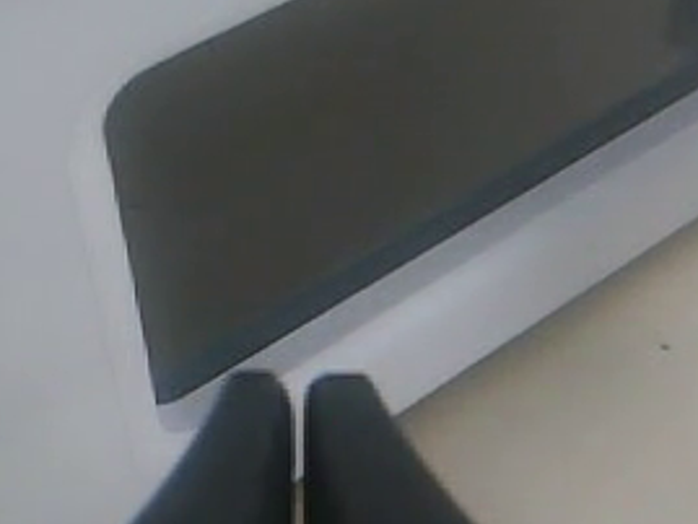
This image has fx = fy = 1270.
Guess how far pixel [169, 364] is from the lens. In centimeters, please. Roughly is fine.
34 centimeters

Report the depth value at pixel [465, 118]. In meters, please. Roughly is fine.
0.36 meters

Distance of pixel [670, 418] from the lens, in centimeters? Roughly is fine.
46 centimeters

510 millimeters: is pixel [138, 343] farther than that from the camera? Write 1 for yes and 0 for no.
0

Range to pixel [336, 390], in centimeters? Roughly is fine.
11 centimeters

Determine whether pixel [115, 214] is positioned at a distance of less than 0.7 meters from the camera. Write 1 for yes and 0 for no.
1

